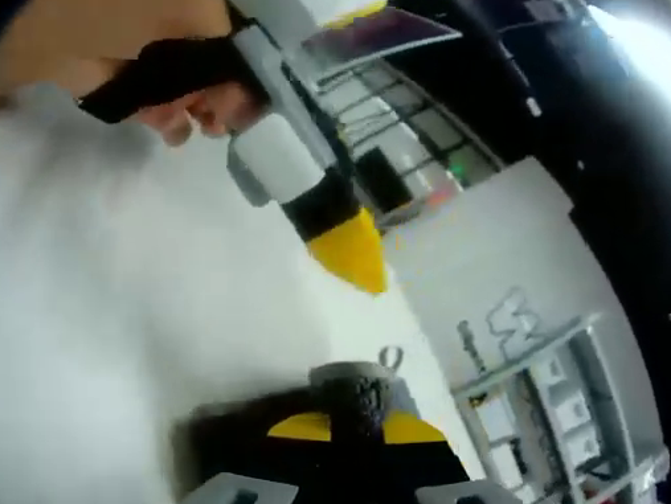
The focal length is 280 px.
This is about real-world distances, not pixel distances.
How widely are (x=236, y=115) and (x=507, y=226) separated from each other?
287.2 cm

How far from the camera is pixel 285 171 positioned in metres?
0.090

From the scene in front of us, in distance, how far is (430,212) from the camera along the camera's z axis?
2.742 metres

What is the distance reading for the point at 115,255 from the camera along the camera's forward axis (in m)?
0.118

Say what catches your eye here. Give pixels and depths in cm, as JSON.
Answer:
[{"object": "desk", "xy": [266, 298], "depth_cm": 23.4}]

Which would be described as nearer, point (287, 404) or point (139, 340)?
point (139, 340)

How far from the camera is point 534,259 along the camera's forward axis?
2.238 m

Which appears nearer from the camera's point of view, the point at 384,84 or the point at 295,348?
the point at 295,348

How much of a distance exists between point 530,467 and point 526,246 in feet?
7.174

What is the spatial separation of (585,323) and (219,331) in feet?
7.391

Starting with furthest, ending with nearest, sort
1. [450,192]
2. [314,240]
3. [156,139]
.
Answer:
[450,192]
[156,139]
[314,240]

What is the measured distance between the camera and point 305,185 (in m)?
0.094

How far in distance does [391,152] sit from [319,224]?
4.213 m

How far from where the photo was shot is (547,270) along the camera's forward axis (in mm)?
2153

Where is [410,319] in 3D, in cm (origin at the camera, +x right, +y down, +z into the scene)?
(24.7, 21.9, 87.8)

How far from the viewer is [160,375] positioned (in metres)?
0.108

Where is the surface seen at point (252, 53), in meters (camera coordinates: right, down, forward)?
(-0.029, -0.068, 0.075)

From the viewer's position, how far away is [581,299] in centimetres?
190.2
